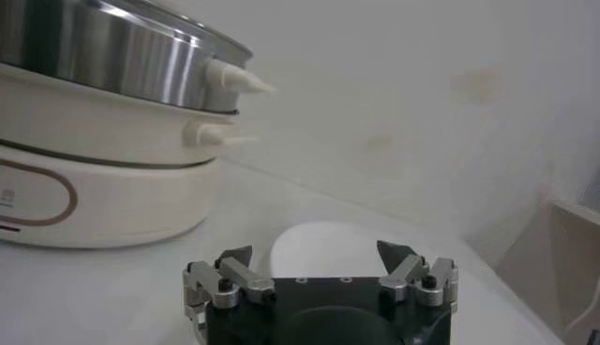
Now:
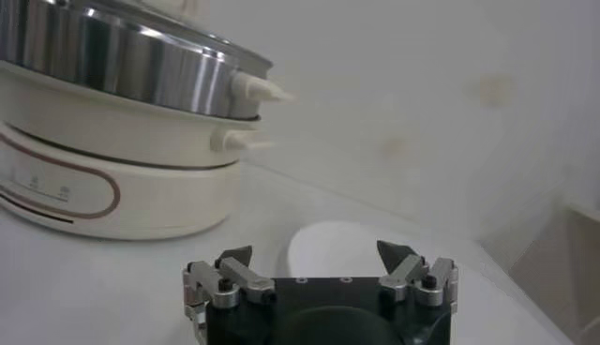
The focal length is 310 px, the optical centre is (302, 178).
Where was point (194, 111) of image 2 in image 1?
[165, 101]
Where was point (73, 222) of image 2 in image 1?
[20, 231]
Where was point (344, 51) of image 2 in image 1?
[328, 43]
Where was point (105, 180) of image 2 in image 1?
[58, 181]
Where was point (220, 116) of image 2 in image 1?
[194, 108]
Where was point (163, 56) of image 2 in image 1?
[129, 39]
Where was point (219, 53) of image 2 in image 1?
[193, 38]
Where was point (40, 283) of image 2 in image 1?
out of view
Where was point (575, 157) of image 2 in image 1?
[557, 152]
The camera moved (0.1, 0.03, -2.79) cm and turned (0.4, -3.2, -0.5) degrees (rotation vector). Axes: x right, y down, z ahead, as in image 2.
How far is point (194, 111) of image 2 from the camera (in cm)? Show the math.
In image 1: (165, 101)
Lens distortion: small
With the camera's turn undone = (165, 101) rotated by (-0.4, 3.2, 0.5) degrees = (186, 104)
Shift in x = 186 - 194 = -8 px, too small to triangulate
Estimated depth ~ 29.7 cm
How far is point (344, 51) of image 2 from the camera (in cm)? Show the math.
In image 1: (328, 43)
Lens distortion: small
With the camera's turn undone = (328, 43) rotated by (-0.4, 3.2, 0.5) degrees = (347, 45)
Shift in y = 45 - 51 = -6 px, too small to triangulate
Estimated depth ~ 66.7 cm
